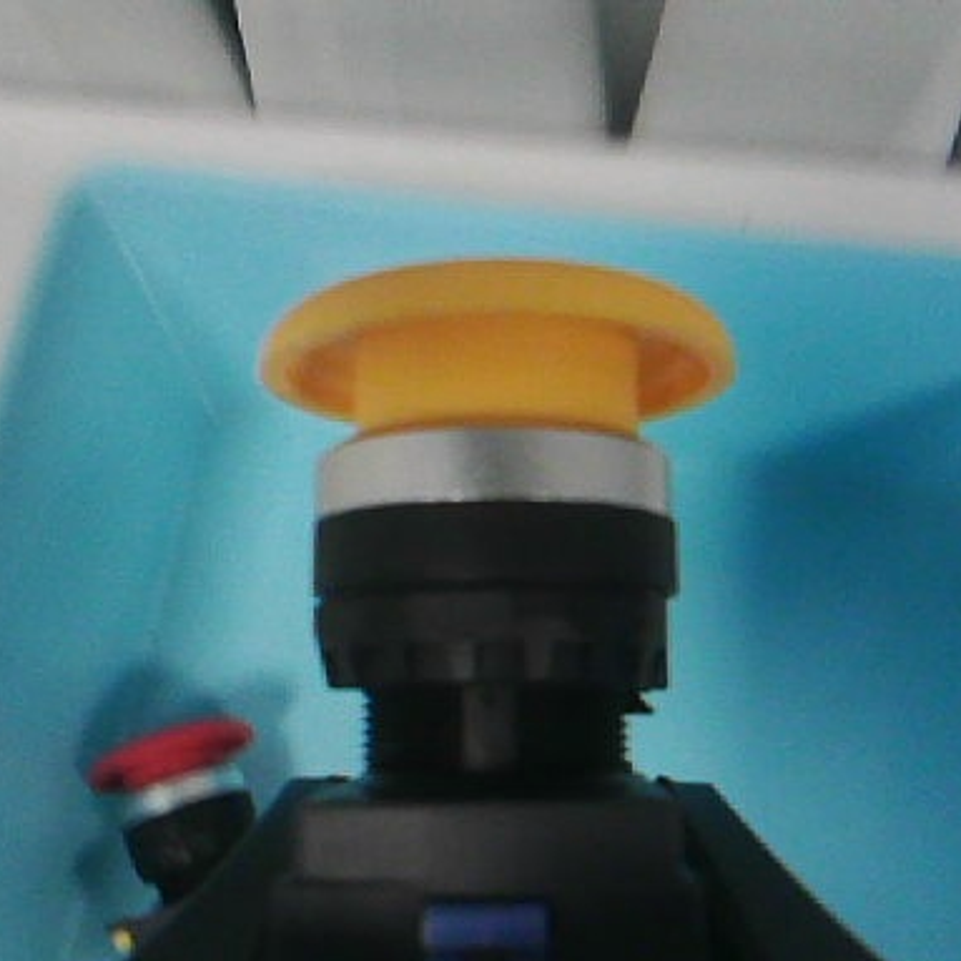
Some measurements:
Operator: Assuming grippers parked at each side edge of the image and the closer one picks things up, will the right gripper pick up the red cap at column 194, row 746?
Robot: No.
Operator: Trimming a strip off just one side edge, which side, left or right, would you crop to cut out the yellow button at column 462, row 339 but keep the red cap at column 194, row 746?
Robot: Right.
Operator: With a gradient filter shading the upper part of the frame, which of the yellow button at column 462, row 339 or the red cap at column 194, row 746 receives heavier shading?
Robot: The yellow button.
